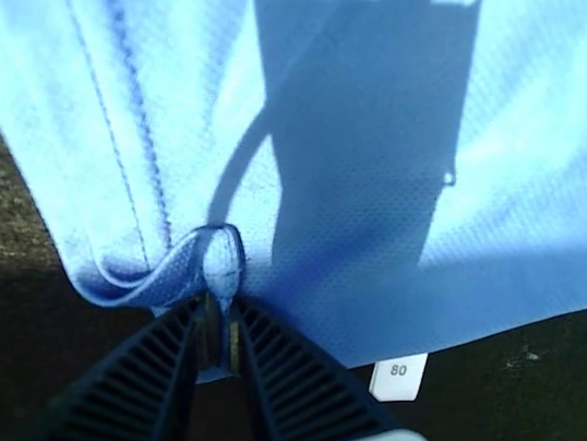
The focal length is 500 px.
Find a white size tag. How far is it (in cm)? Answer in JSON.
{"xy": [398, 374], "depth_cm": 16.9}
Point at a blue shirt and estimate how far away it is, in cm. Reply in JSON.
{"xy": [364, 145], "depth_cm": 11.3}
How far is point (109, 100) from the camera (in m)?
0.100
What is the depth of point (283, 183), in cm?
11.7
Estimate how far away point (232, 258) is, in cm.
12.2
